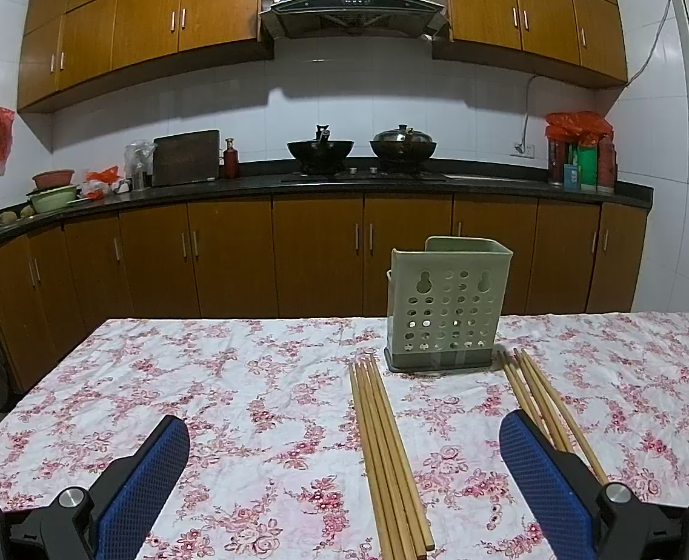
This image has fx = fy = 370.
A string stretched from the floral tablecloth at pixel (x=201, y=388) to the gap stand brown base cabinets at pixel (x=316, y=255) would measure 4.1 ft.
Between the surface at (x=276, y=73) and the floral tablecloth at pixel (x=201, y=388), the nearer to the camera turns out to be the floral tablecloth at pixel (x=201, y=388).
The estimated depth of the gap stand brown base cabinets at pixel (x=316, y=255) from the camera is 5.2 ft.
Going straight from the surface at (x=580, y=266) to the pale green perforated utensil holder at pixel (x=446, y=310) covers 5.3 ft.
